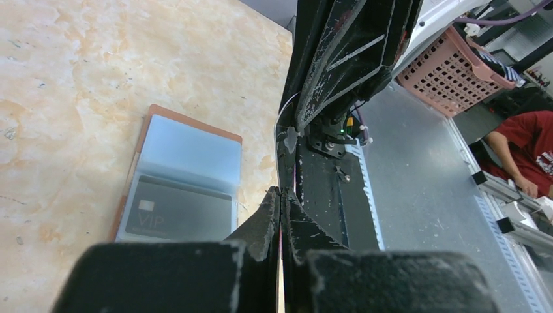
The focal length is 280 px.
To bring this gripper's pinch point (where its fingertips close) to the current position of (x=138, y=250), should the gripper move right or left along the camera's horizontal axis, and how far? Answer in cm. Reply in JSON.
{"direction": "left", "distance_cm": 1.7}

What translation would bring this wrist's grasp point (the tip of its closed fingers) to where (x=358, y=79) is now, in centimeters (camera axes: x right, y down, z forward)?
(4.9, -6.8, 2.9)

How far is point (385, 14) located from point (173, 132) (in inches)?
8.33

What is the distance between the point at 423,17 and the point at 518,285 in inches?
19.66

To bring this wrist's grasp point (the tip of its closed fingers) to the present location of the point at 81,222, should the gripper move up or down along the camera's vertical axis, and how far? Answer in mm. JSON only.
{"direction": "down", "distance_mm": 29}

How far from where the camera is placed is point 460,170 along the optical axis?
0.669m

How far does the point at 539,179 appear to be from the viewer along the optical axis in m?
1.570

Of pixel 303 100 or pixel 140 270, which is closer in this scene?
pixel 140 270

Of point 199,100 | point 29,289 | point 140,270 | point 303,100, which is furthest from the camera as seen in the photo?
point 199,100

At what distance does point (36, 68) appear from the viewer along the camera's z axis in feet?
0.837

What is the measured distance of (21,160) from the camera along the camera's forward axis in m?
0.208

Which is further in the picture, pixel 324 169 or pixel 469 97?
pixel 469 97

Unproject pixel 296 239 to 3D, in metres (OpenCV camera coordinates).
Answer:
(0.004, 0.023, 0.079)

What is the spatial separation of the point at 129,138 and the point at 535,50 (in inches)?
213.09

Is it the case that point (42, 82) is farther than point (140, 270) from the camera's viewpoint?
Yes

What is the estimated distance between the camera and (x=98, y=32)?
318 mm

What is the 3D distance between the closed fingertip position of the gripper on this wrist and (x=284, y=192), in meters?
0.018

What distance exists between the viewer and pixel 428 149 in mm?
633

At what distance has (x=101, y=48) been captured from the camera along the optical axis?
307mm

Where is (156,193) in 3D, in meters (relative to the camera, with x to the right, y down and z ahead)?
(-0.106, 0.031, 0.238)

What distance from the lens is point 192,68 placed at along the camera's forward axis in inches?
14.59

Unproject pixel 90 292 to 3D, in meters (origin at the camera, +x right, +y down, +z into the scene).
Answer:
(-0.020, 0.014, 0.030)

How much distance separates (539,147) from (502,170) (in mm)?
271

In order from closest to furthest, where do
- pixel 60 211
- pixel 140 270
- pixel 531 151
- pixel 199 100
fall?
pixel 140 270
pixel 60 211
pixel 199 100
pixel 531 151

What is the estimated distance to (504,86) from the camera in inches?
29.31

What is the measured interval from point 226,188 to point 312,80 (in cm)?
16.4

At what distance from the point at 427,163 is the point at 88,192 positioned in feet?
1.938
